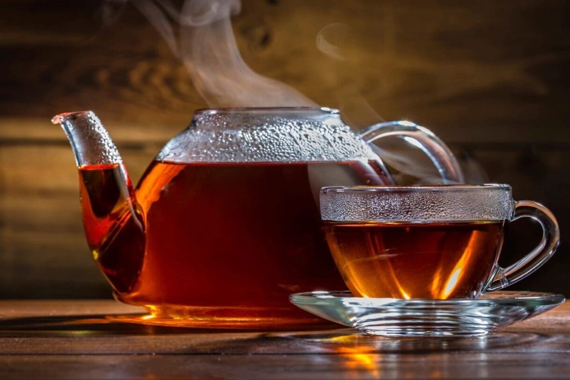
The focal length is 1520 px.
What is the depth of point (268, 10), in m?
1.19
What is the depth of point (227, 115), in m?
0.86
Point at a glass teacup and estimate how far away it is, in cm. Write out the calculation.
Pixel: (427, 237)
Opposite edges: (328, 237), (558, 242)
Span in pixels = √((558 − 328)² + (242 − 237)²) = 230 px
Actual span ≈ 11.8 cm
Depth = focal length × actual span / span in pixels = 1520 × 11.8 / 230 = 78.0 cm
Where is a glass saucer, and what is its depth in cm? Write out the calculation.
Pixel: (426, 311)
Opposite edges: (291, 302), (563, 299)
Span in pixels = √((563 − 291)² + (302 − 299)²) = 272 px
Actual span ≈ 13.4 cm
Depth = focal length × actual span / span in pixels = 1520 × 13.4 / 272 = 74.9 cm
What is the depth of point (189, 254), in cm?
81.9
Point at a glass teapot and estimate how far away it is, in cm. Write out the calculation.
Pixel: (229, 210)
Opposite edges: (89, 241), (451, 157)
Span in pixels = √((451 − 89)² + (241 − 157)²) = 372 px
Actual span ≈ 20.4 cm
Depth = focal length × actual span / span in pixels = 1520 × 20.4 / 372 = 83.4 cm
